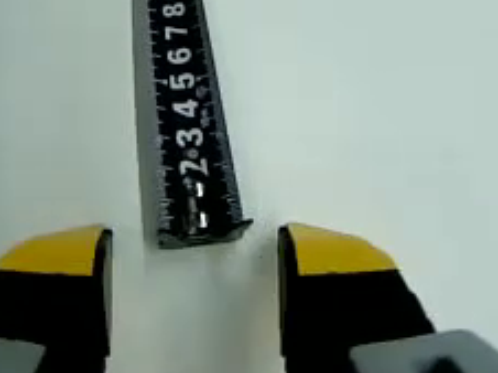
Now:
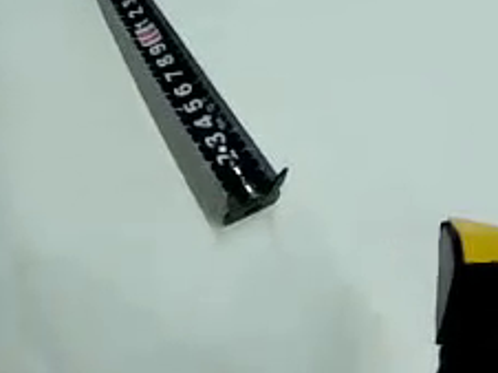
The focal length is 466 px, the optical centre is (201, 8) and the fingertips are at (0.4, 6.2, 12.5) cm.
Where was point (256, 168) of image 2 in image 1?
[222, 196]
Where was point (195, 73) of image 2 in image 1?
[200, 39]
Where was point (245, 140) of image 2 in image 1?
[224, 152]
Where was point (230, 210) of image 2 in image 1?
[165, 237]
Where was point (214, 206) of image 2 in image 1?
[152, 223]
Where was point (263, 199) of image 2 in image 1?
[215, 238]
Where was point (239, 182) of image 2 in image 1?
[190, 207]
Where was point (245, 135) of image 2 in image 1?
[226, 146]
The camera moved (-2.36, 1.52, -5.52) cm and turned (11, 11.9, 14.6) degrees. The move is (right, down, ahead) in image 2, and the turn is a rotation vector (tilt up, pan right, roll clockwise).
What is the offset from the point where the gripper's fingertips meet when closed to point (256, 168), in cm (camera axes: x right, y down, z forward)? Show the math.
Match in image 1: (222, 196)
Lens distortion: significant, but it mostly cancels in the depth
Without the rotation = (222, 196) rotated by (-11, -11.9, -14.6) degrees = (187, 310)
Parallax in y = 310 − 168 = 142 px
Pixels from centre = 310 − 8 = 302 px
Depth = (focal length × move down − pixels from centre × move ahead) ÷ parallax = (466 × 1.52 − 302 × (-5.52)) ÷ 142 = (708.32 − (-1667.04)) ÷ 142 = 2375.36 ÷ 142 = 16.7 cm
Right of the camera ≈ 2.1 cm
Down from the camera ≈ 6.0 cm
Offset = (right, down, depth) − fingertips = (2.1, 6.0, 16.7) − (0.4, 6.2, 12.5) = (1.7, -0.2, 4.2) cm
Is that point where the fingertips would close? no
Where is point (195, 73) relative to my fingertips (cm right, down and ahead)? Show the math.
Match in image 1: (200, 39)
Lens distortion: small
Without the rotation = (200, 39) rotated by (-11, -11.9, -14.6) degrees = (121, 144)
Parallax in x = 121 − 195 = -74 px
Pixels from centre = 121 − 201 = -80 px
Depth = (focal length × move right − pixels from centre × move ahead) ÷ parallax = (466 × (-2.36) − (-80) × (-5.52)) ÷ (-74) = (-1099.76 − 441.6) ÷ (-74) = -1541.36 ÷ (-74) = 20.8 cm
Right of the camera = (x − centre x) × depth ÷ focal length = (195 − 201) × 20.8 ÷ 466 = -0.3 cm
Down from the camera = (y − centre y) × depth ÷ focal length = (73 − 8) × 20.8 ÷ 466 = 2.9 cm
Offset = (right, down, depth) − fingertips = (-0.3, 2.9, 20.8) − (0.4, 6.2, 12.5) = (-0.7, -3.3, 8.3) cm
Is that point where the fingertips would close? no
